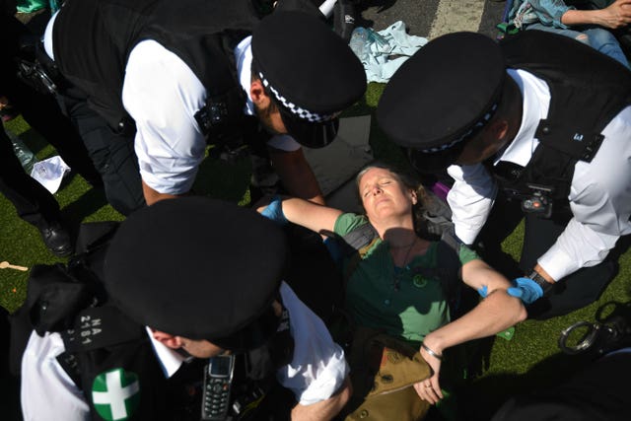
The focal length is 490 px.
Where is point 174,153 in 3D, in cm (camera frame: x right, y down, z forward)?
(-63, -26, 218)

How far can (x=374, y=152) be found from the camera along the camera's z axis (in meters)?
4.08

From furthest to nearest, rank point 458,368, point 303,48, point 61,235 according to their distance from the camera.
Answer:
1. point 61,235
2. point 458,368
3. point 303,48

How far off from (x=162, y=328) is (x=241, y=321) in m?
0.21

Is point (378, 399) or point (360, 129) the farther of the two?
point (360, 129)

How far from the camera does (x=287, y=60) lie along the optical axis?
6.30ft

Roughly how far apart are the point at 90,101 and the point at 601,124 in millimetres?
2474

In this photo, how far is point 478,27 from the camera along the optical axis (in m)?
4.89

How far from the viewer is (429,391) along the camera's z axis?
2381 millimetres

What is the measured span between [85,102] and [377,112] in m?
1.69

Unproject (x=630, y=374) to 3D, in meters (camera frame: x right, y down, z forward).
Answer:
(1.18, 0.62, 1.84)

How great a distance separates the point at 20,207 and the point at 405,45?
11.7ft

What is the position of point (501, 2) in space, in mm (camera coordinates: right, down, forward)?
(1924, -2154, 5070)

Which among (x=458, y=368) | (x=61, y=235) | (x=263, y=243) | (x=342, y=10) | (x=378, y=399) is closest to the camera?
(x=263, y=243)

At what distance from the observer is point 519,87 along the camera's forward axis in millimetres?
2156

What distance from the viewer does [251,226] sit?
1404mm

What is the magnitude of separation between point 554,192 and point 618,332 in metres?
0.98

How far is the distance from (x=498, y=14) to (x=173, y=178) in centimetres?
411

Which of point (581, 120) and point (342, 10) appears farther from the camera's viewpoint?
point (342, 10)

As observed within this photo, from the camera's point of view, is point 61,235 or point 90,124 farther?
point 61,235

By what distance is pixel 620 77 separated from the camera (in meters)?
2.17

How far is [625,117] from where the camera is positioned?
6.91 ft

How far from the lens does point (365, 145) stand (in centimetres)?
389
